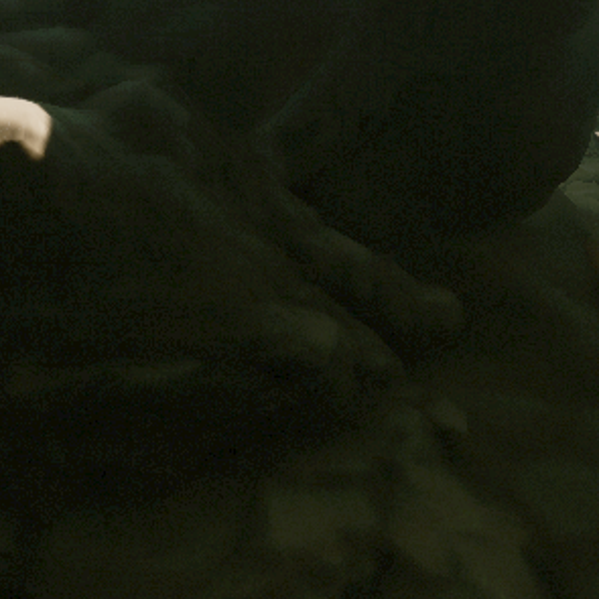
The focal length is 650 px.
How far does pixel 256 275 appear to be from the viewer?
9.49m

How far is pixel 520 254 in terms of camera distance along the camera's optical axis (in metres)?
13.0

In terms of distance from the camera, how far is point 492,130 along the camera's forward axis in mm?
12062

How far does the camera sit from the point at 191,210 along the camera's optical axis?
8933 millimetres

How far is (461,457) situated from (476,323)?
282 centimetres

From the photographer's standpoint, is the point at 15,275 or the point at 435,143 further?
the point at 435,143

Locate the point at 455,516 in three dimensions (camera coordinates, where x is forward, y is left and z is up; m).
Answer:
(8.73, -2.05, -2.67)

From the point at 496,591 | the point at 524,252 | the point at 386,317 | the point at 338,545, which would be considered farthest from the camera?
the point at 524,252

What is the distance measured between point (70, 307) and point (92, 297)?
9.5 inches

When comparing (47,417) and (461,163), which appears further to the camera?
(461,163)

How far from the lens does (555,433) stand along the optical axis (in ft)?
35.7

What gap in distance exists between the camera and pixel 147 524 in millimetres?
8637

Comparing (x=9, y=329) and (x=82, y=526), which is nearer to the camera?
(x=9, y=329)

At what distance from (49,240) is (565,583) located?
764cm

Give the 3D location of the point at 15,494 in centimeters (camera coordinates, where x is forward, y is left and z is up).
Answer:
(857, 313, -207)

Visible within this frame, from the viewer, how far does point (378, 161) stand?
12.3m

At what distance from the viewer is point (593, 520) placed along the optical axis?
32.1 ft

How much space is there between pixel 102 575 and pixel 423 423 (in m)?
4.51

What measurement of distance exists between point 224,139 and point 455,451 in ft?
20.4

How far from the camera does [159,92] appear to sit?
30.8ft

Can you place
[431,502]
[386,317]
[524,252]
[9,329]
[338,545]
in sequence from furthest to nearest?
[524,252], [386,317], [431,502], [338,545], [9,329]

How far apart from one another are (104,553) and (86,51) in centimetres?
713

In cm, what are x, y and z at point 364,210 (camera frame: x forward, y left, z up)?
(1224, -127, 174)
